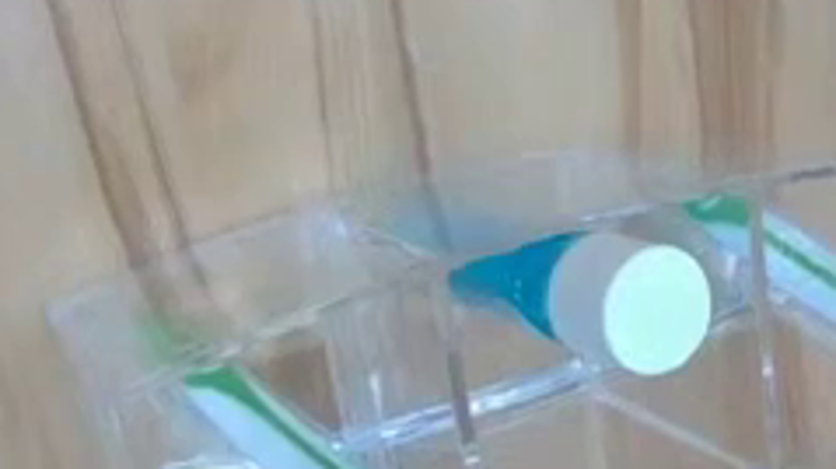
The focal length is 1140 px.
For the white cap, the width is 0.028 metres.
